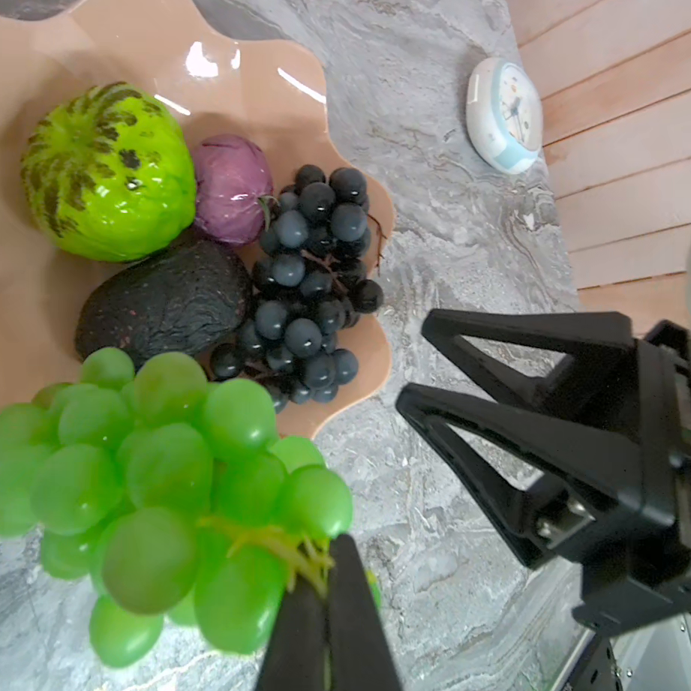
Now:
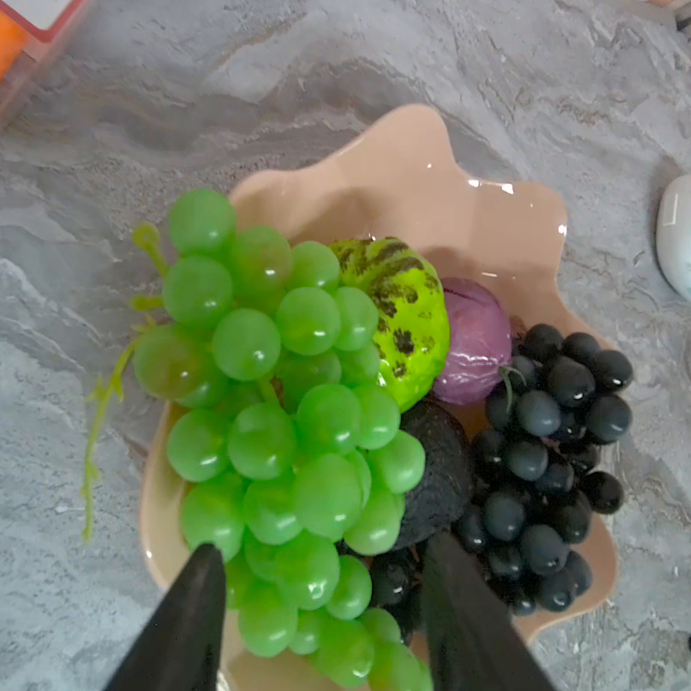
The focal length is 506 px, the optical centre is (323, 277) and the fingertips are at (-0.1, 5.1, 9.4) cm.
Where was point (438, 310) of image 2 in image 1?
[161, 131]
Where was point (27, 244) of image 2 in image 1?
out of view
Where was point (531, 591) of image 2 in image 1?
[302, 378]
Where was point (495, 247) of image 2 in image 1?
[267, 108]
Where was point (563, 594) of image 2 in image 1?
[327, 376]
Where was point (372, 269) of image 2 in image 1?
[94, 106]
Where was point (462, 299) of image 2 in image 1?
[218, 147]
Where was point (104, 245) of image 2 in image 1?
out of view
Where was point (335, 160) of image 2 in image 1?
[69, 15]
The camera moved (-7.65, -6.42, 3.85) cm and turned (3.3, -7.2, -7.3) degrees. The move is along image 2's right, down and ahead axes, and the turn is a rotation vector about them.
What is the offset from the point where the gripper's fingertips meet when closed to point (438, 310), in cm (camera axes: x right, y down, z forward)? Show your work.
Match in image 1: (161, 131)
Lens distortion: small
Without the rotation = (161, 131) rotated by (-3.3, 7.2, 7.3) degrees = (247, 151)
Parallax in x = 247 - 438 = -191 px
Pixels from centre = 247 - 323 = -76 px
Depth = (focal length * move right - pixels from centre * move ahead) / parallax = (506 * (-7.65) - (-76) * 3.85) / (-191) = (-3870.9 - (-292.6)) / (-191) = -3578.3 / (-191) = 18.7 cm
Right of the camera = (x - centre x) * depth / focal length = (438 - 323) * 18.7 / 506 = 4.2 cm
Down from the camera = (y - centre y) * depth / focal length = (310 - 277) * 18.7 / 506 = 1.2 cm
Offset = (right, down, depth) - fingertips = (4.2, 1.2, 18.7) - (-0.1, 5.1, 9.4) = (4.3, -3.9, 9.3) cm
Would closing now pinch that exact spot? no
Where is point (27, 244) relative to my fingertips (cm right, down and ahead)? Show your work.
Match in image 1: out of view, so can't triangulate
Depth by eye: about 19.4 cm
Right of the camera = (x - centre x) * depth / focal length = (27 - 323) * 19.4 / 506 = -11.3 cm
Down from the camera = (y - centre y) * depth / focal length = (244 - 277) * 19.4 / 506 = -1.3 cm
Offset = (right, down, depth) - fingertips = (-11.3, -1.3, 19.4) - (-0.1, 5.1, 9.4) = (-11.2, -6.4, 10.0) cm
Would closing now pinch that exact spot? no
